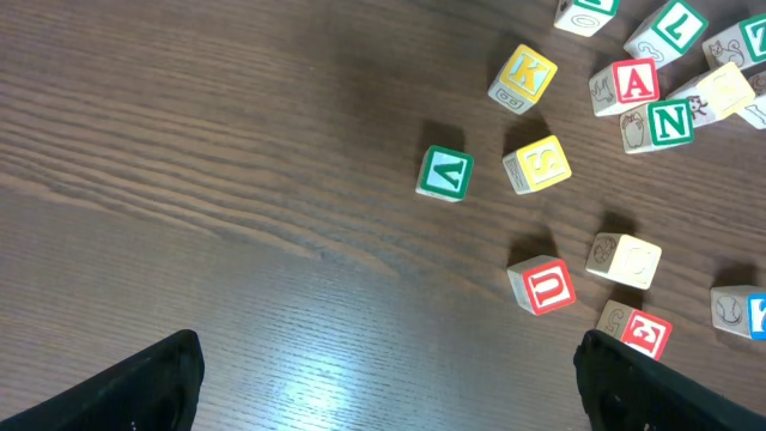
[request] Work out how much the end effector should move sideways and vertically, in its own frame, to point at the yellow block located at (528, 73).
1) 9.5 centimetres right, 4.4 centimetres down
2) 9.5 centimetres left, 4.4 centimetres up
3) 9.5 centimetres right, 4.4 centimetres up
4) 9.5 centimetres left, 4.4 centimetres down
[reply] 3)
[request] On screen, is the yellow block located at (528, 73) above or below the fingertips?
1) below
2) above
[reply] 2)
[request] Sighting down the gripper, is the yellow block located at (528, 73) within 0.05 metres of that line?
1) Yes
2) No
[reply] 2)
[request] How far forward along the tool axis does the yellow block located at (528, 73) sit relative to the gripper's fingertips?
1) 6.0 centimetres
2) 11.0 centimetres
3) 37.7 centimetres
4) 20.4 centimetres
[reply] 4)
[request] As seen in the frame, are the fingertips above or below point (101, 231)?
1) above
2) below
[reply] 2)
